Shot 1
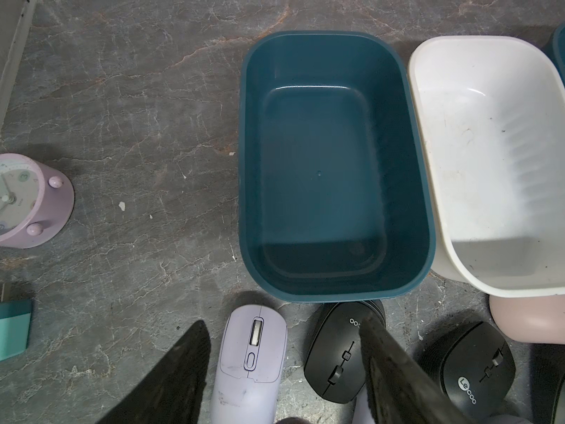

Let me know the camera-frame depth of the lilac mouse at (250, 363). Estimated at 0.203m.
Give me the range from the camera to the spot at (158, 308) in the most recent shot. Looks like 0.242m.
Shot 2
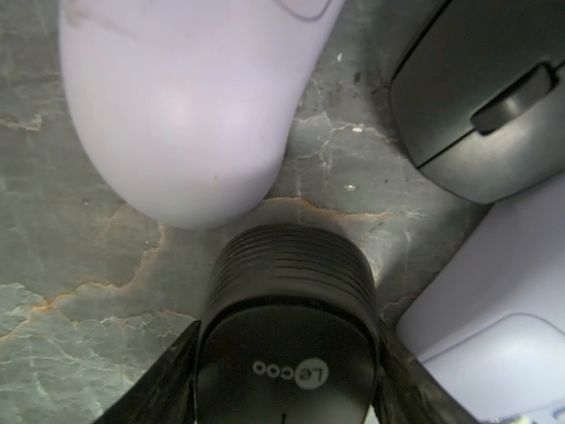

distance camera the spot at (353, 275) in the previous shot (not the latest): I'd estimate 0.247m.
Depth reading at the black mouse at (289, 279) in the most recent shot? Looks like 0.065m.
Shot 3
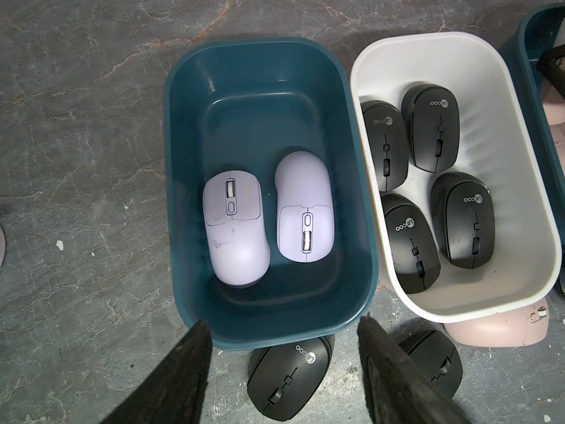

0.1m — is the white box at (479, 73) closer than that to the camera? no
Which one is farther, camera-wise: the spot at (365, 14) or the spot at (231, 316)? The spot at (365, 14) lies farther out.
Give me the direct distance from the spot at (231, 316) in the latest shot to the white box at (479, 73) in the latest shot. Looks like 0.344m.
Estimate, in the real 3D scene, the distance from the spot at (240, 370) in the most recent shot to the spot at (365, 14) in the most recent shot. My estimate is 0.419m.
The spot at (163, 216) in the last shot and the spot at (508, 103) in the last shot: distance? approx 0.367m
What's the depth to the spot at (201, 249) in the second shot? It's roughly 0.090m from the lens.
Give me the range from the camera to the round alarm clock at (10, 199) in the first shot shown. It's about 0.234m away.
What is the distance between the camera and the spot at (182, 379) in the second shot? The camera is 0.069m from the spot at (182, 379) in the second shot.
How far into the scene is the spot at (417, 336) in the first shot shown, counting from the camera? Maybe 0.244m.
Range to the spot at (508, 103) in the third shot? That's 0.227m.
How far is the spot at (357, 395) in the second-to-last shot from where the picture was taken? Close to 0.070m.
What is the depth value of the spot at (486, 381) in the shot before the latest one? Looks like 0.070m.
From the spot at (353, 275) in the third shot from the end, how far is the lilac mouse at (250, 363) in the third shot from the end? They're about 0.124m apart.
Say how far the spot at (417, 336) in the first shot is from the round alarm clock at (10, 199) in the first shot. Best guess: 0.422m.
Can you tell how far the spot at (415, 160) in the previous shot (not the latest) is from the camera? The camera is 0.068m from the spot at (415, 160) in the previous shot (not the latest).
